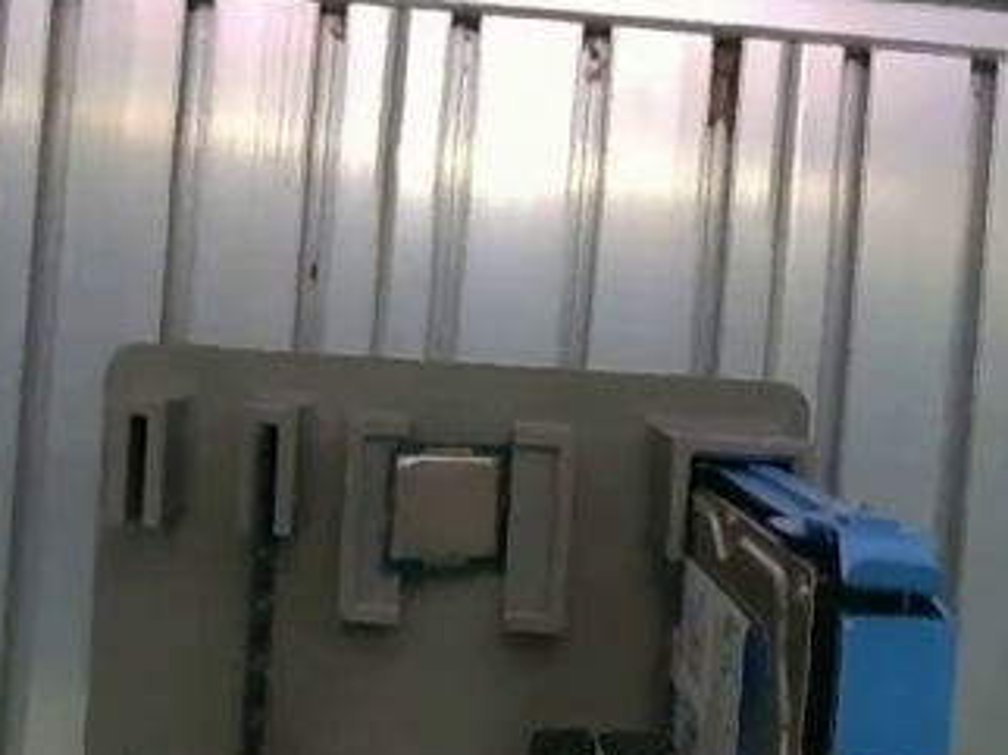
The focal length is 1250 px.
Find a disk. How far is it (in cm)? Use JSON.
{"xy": [737, 640], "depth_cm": 27.2}
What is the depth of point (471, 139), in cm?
37.8
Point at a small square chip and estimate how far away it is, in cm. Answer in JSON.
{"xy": [442, 512], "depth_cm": 35.7}
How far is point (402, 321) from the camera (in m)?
0.375
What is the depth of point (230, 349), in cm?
36.5
